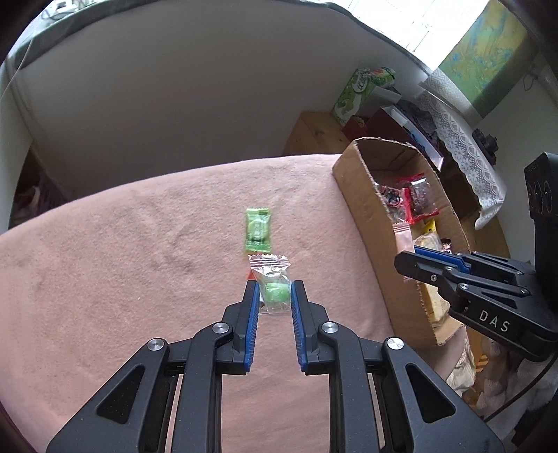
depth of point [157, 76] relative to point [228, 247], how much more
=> 184 mm.
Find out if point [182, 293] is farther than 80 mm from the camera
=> Yes.
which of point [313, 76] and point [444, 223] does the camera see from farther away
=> Point [313, 76].
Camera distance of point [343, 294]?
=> 214 mm.
